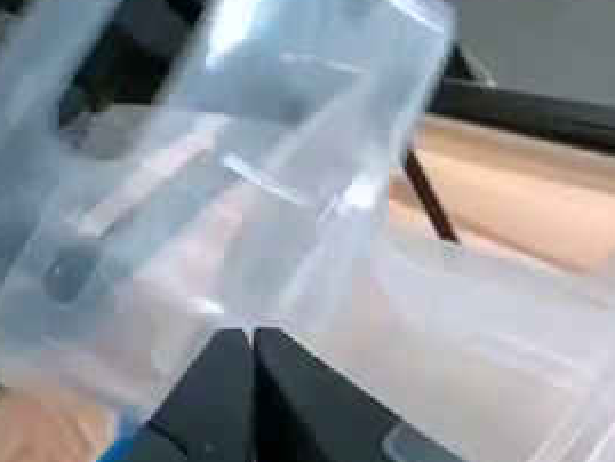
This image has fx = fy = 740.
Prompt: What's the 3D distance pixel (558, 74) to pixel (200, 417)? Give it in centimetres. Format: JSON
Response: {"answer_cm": 241.6}

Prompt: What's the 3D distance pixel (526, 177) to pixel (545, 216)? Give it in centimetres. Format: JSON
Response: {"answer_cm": 4.7}

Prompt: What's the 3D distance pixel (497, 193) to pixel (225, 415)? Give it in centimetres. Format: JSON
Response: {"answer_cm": 52.0}

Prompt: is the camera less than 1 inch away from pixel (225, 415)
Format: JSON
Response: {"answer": false}

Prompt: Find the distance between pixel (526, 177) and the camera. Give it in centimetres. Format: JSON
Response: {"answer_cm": 57.0}

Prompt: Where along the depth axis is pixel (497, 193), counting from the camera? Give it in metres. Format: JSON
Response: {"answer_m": 0.574}

